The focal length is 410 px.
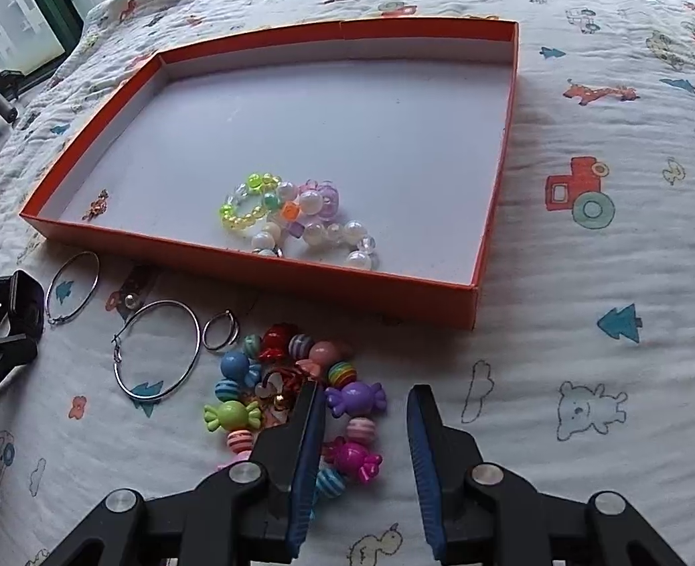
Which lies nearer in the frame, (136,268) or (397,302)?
(397,302)

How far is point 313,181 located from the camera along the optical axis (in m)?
0.182

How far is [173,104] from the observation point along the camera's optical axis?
0.289 meters

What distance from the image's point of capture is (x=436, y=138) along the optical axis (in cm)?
19.3

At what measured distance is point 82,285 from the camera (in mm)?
206

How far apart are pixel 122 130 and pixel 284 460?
1.052ft

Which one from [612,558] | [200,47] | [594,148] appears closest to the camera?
[612,558]

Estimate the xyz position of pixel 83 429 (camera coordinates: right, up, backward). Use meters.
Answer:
(-0.125, -0.068, -0.156)

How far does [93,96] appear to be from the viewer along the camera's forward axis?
1.211 feet

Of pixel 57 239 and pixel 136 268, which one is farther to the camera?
pixel 57 239

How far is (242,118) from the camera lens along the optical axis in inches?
9.66

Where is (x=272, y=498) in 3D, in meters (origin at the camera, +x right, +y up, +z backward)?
(-0.015, -0.041, -0.071)

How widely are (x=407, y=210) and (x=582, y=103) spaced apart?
132 mm

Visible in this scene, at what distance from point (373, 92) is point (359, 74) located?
28 mm

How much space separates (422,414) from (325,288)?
6.5 centimetres

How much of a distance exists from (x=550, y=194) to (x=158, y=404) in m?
0.193

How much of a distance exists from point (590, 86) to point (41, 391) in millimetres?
364

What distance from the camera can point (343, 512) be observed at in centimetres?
11.9

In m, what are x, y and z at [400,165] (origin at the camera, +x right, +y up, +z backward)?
(0.025, 0.056, -0.189)

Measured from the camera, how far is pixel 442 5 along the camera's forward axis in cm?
27.9

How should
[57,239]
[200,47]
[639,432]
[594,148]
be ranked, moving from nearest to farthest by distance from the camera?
1. [639,432]
2. [594,148]
3. [57,239]
4. [200,47]

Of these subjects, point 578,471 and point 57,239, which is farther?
point 57,239

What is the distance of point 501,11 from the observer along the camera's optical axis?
26.4 centimetres
